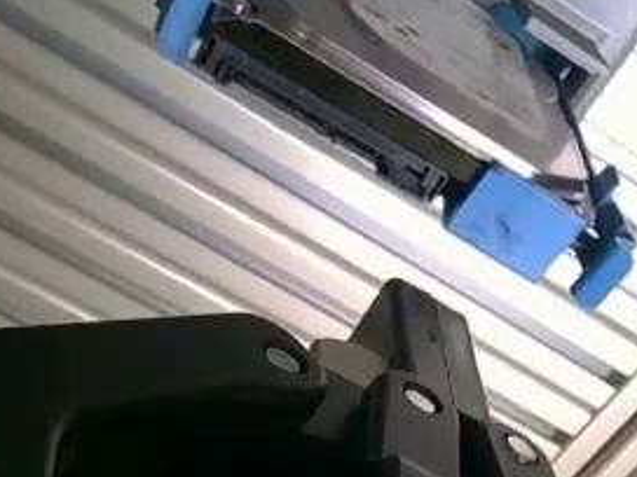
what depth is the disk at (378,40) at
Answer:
Approximately 22.5 centimeters.
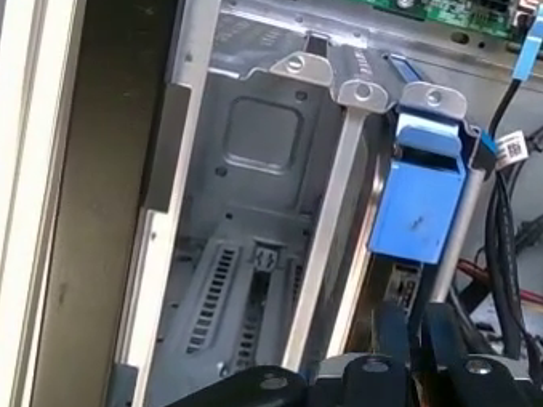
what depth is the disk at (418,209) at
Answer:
Approximately 16.9 centimeters.
